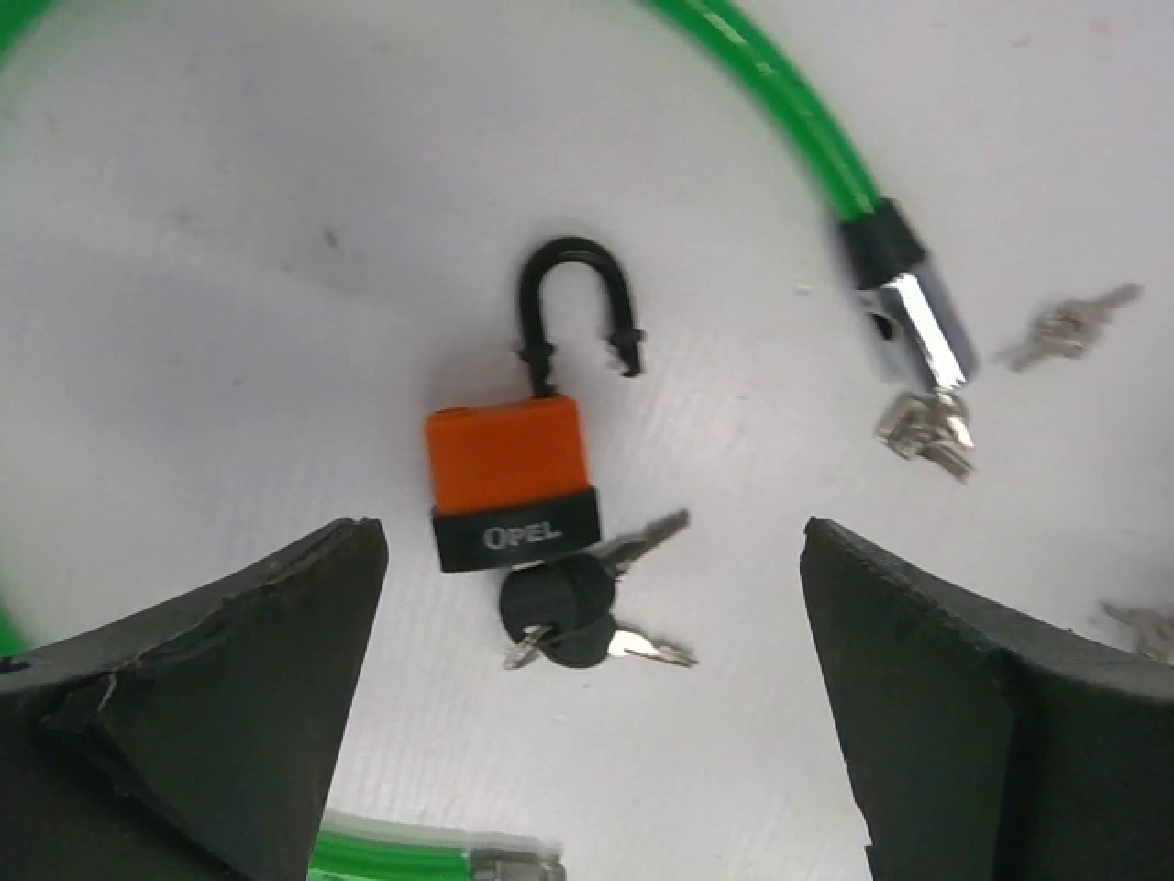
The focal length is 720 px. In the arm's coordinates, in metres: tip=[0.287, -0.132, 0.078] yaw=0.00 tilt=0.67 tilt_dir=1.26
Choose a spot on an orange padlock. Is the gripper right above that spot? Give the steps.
Orange padlock: pixel (516, 496)
Spot straight below the gripper: (550, 476)
Offset right in the picture ~ -0.009 m
Offset up in the picture ~ -0.005 m
Picture right, in the arm's axes = (cos(yaw), sin(yaw)) = (cos(0.00), sin(0.00)) = (1.000, 0.000)
Picture up, in the arm's axes = (-sin(yaw), cos(yaw)) = (0.000, 1.000)
Move = offset right * picture right + offset up * picture up = -0.009 * (1.000, 0.000) + (-0.005) * (0.000, 1.000) = (-0.009, -0.005) m
Goal = tip + move = (0.287, -0.132) + (-0.009, -0.005) = (0.278, -0.137) m
Length of the move = sqrt((-0.009)**2 + (-0.005)**2) = 0.010 m
Lined up (within 0.02 m)? 0.010 < 0.02, so yes
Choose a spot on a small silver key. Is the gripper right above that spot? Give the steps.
Small silver key: pixel (630, 643)
Spot straight below the gripper: (550, 476)
Offset right in the picture ~ 0.029 m
Offset up in the picture ~ -0.064 m
Picture right, in the arm's axes = (cos(yaw), sin(yaw)) = (cos(0.00), sin(0.00)) = (1.000, 0.000)
Picture up, in the arm's axes = (-sin(yaw), cos(yaw)) = (0.000, 1.000)
Move = offset right * picture right + offset up * picture up = 0.029 * (1.000, 0.000) + (-0.064) * (0.000, 1.000) = (0.029, -0.064) m
Goal = tip + move = (0.287, -0.132) + (0.029, -0.064) = (0.316, -0.196) m
Length of the move = sqrt(0.029**2 + (-0.064)**2) = 0.070 m
Lined up (within 0.02 m)? 0.070 >= 0.02, so no
